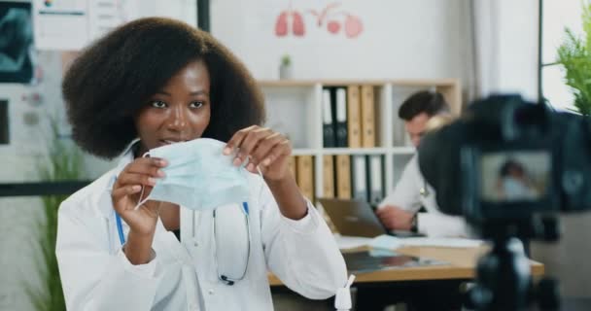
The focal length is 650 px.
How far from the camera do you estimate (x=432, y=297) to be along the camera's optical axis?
245 centimetres

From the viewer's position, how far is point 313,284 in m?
1.44

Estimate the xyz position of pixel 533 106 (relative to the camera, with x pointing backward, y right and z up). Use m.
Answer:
(-0.55, 0.20, 0.04)

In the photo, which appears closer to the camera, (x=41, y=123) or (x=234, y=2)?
(x=41, y=123)

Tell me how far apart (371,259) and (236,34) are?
242 centimetres

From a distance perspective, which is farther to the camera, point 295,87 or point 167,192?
point 295,87

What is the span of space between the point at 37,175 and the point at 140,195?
209 cm

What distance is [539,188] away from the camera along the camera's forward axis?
1.83 ft

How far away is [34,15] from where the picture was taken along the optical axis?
10.1 ft

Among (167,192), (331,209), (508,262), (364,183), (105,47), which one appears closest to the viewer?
(508,262)

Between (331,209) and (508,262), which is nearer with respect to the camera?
(508,262)

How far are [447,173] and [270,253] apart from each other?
0.99 meters

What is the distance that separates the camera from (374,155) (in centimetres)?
412

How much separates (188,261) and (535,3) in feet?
11.8

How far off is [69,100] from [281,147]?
2.13ft

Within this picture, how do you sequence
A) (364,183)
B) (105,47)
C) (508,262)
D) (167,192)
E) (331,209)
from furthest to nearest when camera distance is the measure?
(364,183)
(331,209)
(105,47)
(167,192)
(508,262)

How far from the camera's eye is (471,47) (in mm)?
4484

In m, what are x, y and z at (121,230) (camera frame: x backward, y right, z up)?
(-1.39, -0.37, -0.16)

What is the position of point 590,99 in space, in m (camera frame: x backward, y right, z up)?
(-3.22, 1.45, 0.28)

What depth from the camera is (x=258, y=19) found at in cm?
433

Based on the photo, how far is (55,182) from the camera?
311cm

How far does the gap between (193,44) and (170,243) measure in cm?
46

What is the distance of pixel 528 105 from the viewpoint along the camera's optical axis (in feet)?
1.79
